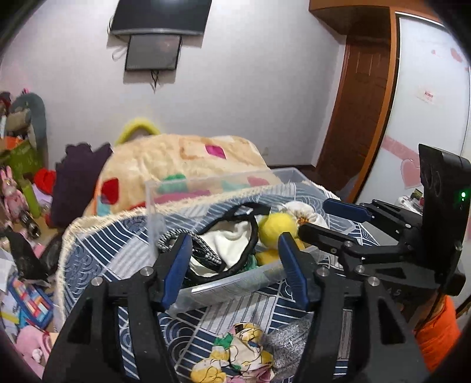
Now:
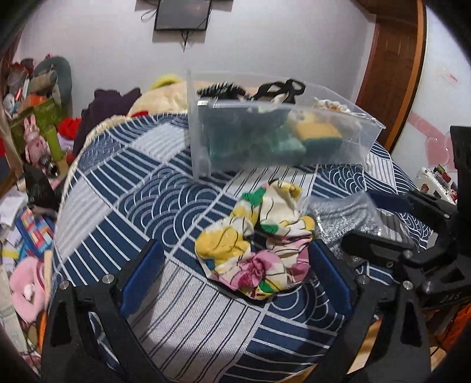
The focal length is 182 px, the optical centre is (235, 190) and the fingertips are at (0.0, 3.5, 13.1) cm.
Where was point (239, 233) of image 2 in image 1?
[218, 369]
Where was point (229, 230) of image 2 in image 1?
[211, 368]
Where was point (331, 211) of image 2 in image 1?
[286, 340]
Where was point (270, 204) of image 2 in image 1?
[235, 351]
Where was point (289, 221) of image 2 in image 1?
[249, 361]
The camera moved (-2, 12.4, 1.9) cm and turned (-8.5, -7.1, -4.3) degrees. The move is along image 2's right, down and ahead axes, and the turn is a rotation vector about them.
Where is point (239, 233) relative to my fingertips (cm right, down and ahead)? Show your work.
In image 1: (218, 369)
Lens distortion: too large to triangulate
Depth ≈ 11.4 cm
Right of the camera = (x - centre x) × depth / focal length = (239 - 235) × 11.4 / 182 = 0.3 cm
Down from the camera = (y - centre y) × depth / focal length = (233 - 190) × 11.4 / 182 = 2.7 cm
From the fingertips = (right, down, depth) - fingertips = (0.3, 2.7, 11.4) - (0.0, 3.5, 13.1) = (0.3, -0.8, -1.7) cm
Would closing now pinch that exact spot? maybe
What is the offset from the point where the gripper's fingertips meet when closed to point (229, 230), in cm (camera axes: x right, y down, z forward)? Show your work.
In image 1: (211, 368)
Lens distortion: too large to triangulate
Depth ≈ 11.4 cm
Right of the camera = (x - centre x) × depth / focal length = (229 - 235) × 11.4 / 182 = -0.4 cm
Down from the camera = (y - centre y) × depth / focal length = (230 - 190) × 11.4 / 182 = 2.5 cm
From the fingertips = (right, down, depth) - fingertips = (-0.4, 2.5, 11.4) - (0.0, 3.5, 13.1) = (-0.4, -1.0, -1.7) cm
Would closing now pinch that exact spot? maybe
